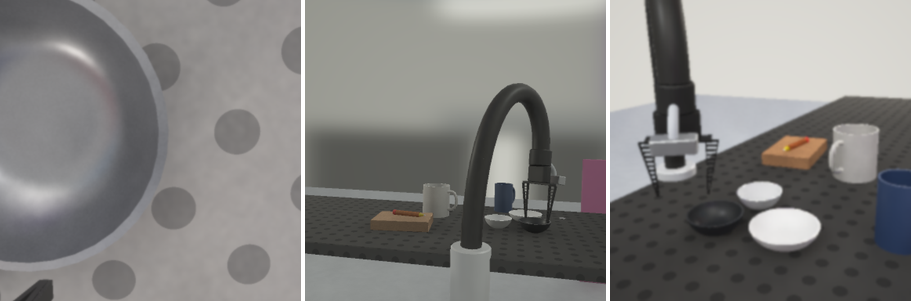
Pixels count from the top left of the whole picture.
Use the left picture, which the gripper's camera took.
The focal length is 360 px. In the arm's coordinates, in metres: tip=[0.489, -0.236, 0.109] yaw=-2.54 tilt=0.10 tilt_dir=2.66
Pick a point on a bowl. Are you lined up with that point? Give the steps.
Bowl: at (31, 123)
Where the gripper would land: (184, 217)
Error right in the image ≈ -0.057 m
Error up in the image ≈ 0.040 m
Image right, in the arm's axes = (cos(yaw), sin(yaw)) = (cos(-2.54), sin(-2.54)) = (-0.824, -0.566)
Image up, in the arm's axes = (-sin(yaw), cos(yaw)) = (0.566, -0.824)
Move = error right × image right + error up × image up = -0.057 × (-0.824, -0.566) + 0.040 × (0.566, -0.824) = (0.070, -0.001) m
Target = tip + move = (0.489, -0.236) + (0.070, -0.001) = (0.559, -0.237) m
Distance to move = √(0.070² + (-0.001)²) = 0.070 m
Lined up (within 0.02 m)? 0.070 ≥ 0.02, so no
